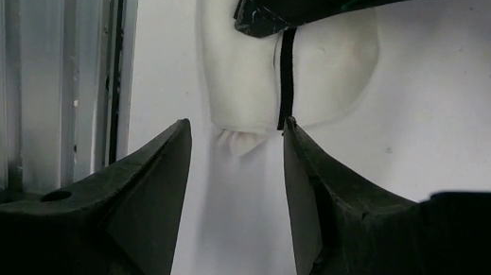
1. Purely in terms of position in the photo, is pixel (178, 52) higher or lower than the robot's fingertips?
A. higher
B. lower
A. higher
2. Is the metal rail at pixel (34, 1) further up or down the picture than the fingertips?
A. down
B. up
B. up
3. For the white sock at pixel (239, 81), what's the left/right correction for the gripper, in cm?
0.1 centimeters right
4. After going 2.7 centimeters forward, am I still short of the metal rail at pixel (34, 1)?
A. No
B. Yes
B. Yes
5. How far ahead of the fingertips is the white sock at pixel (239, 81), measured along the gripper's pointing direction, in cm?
2.6 centimeters
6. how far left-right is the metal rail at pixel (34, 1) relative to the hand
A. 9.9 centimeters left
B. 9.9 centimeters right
A. 9.9 centimeters left
